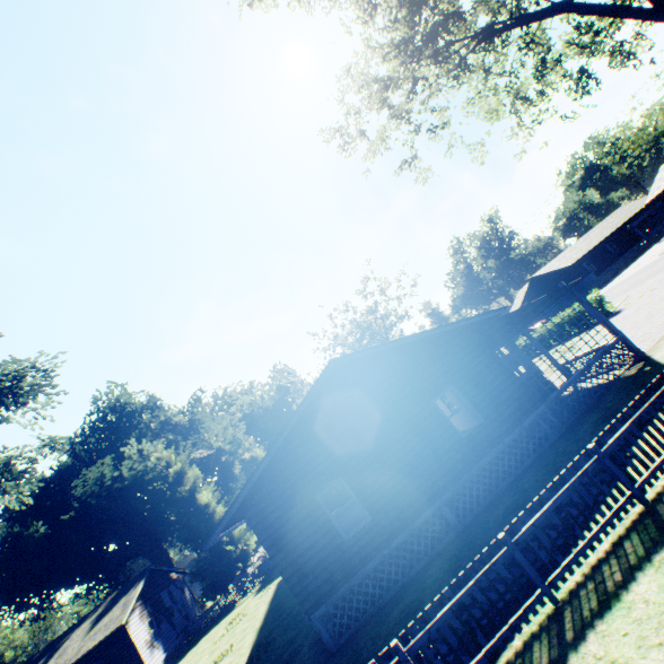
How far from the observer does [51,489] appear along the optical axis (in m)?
42.2

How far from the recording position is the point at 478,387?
12.7 m

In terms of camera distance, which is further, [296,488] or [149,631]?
[149,631]

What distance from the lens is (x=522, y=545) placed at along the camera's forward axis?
619 centimetres

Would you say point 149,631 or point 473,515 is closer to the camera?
point 473,515

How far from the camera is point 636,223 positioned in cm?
4615

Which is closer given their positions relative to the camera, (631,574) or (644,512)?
(631,574)

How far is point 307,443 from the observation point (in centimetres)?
1188

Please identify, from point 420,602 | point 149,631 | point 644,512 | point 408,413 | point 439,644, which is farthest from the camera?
point 149,631

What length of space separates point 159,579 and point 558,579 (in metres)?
34.2

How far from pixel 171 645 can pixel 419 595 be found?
26817mm

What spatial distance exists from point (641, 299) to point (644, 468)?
67.0ft

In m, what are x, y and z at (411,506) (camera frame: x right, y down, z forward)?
(2.54, 5.58, 11.25)

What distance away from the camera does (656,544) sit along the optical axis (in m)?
5.47

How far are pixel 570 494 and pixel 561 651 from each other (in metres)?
2.46

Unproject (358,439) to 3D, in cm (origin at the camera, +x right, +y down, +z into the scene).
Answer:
(91, 365, 1195)

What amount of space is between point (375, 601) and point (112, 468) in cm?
3848

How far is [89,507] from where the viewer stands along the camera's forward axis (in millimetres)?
37043

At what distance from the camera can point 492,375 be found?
42.1 feet

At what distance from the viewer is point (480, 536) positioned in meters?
9.75

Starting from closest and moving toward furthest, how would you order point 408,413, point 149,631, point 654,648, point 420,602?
point 654,648
point 420,602
point 408,413
point 149,631

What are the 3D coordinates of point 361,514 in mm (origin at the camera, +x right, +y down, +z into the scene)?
(1610, 9705, 18759)

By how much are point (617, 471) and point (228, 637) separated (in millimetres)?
23602
